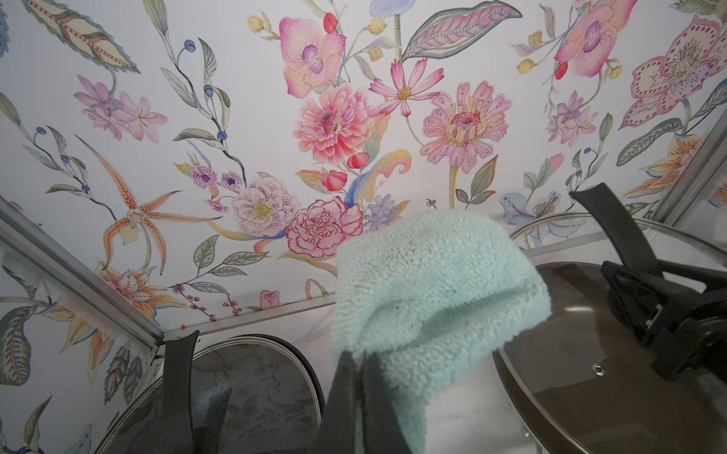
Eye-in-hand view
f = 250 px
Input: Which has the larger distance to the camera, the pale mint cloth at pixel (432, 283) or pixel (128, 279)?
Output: pixel (128, 279)
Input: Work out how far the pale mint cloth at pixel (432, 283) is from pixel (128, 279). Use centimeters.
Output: 61.7
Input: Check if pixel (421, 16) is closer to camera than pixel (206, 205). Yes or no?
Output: yes
